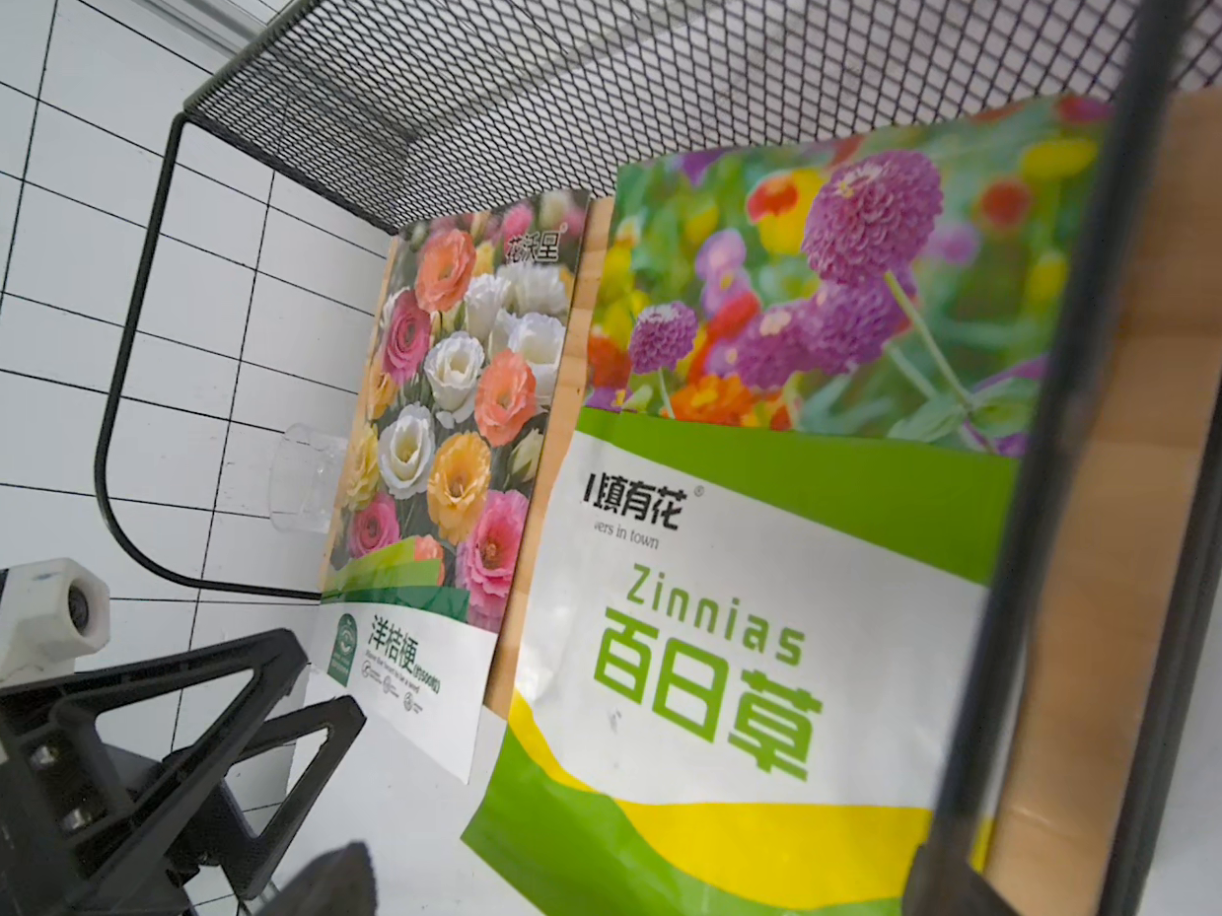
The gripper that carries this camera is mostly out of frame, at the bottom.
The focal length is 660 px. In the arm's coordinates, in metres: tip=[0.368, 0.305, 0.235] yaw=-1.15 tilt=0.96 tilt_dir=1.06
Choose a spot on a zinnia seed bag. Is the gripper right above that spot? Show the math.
Zinnia seed bag: at (829, 298)
Going straight down, the gripper lands at: (790, 841)
Error right in the image ≈ 0.017 m
Error up in the image ≈ 0.101 m
Image right, in the arm's axes = (cos(yaw), sin(yaw)) = (cos(-1.15), sin(-1.15)) = (0.408, -0.913)
Image up, in the arm's axes = (-sin(yaw), cos(yaw)) = (0.913, 0.408)
Move = error right * image right + error up * image up = 0.017 * (0.408, -0.913) + 0.101 * (0.913, 0.408) = (0.099, 0.026) m
Target = tip + move = (0.368, 0.305) + (0.099, 0.026) = (0.467, 0.331) m
Distance to move = sqrt(0.099^2 + 0.026^2) = 0.102 m
Lined up (within 0.02 m)? 0.102 >= 0.02, so no
